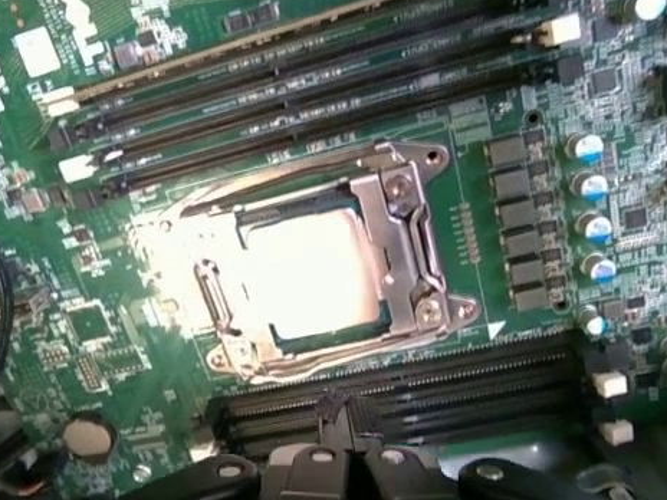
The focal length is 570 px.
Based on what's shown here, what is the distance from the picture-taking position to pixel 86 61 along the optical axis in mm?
179

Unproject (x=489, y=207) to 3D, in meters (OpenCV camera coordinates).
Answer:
(0.051, -0.014, 0.189)

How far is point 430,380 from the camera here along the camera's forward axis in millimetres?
212

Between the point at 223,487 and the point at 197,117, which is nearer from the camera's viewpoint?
the point at 223,487

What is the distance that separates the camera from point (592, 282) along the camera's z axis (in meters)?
0.197

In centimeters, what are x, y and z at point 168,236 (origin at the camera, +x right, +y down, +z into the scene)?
(-5.9, -0.5, 19.9)

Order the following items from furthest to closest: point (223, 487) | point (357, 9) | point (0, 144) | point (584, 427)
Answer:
point (584, 427) → point (0, 144) → point (357, 9) → point (223, 487)

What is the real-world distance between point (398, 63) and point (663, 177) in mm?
91

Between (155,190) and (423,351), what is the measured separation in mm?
112

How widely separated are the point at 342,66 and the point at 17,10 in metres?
0.105

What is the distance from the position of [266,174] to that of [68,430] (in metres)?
0.139

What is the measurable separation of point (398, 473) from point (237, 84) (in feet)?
0.412

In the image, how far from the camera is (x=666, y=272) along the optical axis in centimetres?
19.5

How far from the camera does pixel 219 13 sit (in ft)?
0.564

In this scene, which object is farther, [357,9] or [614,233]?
[614,233]

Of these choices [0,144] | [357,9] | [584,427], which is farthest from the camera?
[584,427]

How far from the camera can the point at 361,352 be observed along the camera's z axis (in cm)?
20.7

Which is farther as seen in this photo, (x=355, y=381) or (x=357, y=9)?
(x=355, y=381)

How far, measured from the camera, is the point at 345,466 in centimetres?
10.6

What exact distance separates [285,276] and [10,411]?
0.157m

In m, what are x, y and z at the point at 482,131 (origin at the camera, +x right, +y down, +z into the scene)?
(0.047, -0.037, 0.181)

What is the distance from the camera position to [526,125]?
0.179 meters

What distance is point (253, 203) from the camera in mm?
189
